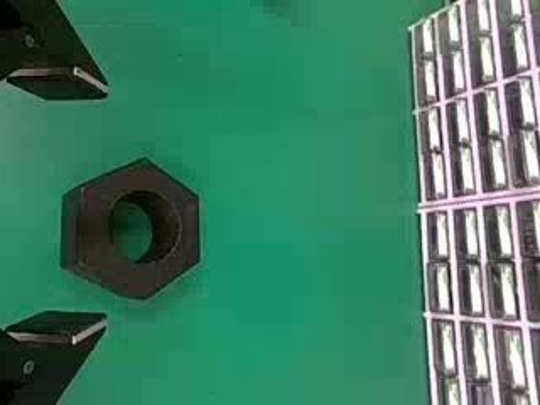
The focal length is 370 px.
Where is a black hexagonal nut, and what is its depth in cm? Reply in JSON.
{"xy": [139, 184], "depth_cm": 24.7}
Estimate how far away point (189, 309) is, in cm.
31.6
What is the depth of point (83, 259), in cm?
22.0
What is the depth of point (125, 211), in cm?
29.0
